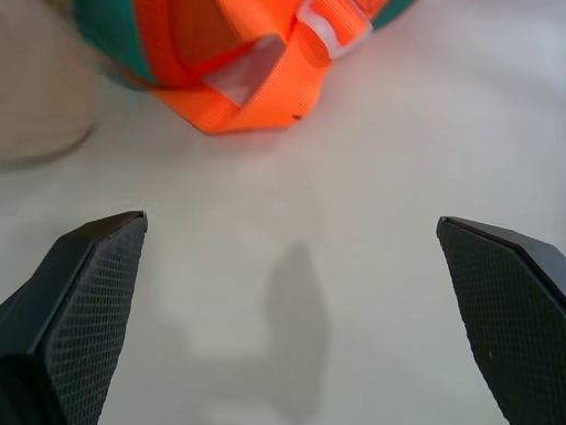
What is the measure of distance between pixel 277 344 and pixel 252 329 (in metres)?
0.012

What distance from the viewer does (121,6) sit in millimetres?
147

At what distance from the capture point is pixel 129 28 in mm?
156

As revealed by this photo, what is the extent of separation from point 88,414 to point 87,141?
175 millimetres

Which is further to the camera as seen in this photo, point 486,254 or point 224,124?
point 224,124

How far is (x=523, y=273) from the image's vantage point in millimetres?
73

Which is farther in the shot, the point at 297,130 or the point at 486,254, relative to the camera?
the point at 297,130

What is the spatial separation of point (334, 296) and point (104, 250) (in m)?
0.126

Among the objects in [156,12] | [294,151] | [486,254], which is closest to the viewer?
[486,254]

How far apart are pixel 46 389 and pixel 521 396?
0.074 m

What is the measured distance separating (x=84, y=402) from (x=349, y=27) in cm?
18.2

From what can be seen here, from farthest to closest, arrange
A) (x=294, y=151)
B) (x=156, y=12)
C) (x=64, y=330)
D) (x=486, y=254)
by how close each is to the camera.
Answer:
(x=294, y=151) → (x=156, y=12) → (x=486, y=254) → (x=64, y=330)

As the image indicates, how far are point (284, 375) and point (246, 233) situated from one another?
0.062 m

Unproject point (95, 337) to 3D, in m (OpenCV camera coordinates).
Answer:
(-0.031, 0.021, 0.072)

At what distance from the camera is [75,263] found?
0.228 ft

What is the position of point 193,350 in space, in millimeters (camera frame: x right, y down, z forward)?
(-35, 54, 169)

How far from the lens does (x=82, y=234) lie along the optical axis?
80mm

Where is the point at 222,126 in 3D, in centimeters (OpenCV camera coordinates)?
(-2.8, -4.0, 20.0)

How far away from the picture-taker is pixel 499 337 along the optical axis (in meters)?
0.080

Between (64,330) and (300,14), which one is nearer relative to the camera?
(64,330)

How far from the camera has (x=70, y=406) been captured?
64 millimetres

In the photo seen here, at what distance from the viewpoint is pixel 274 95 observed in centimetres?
19.0

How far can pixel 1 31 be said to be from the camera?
5.64 inches
